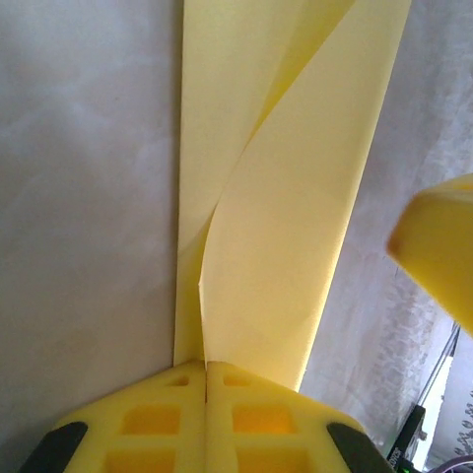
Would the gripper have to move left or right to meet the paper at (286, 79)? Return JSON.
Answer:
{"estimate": "right"}
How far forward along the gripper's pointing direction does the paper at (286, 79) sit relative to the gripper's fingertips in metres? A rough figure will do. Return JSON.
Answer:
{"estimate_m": 0.03}
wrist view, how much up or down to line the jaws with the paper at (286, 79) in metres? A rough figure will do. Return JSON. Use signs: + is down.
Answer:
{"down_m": -0.07}
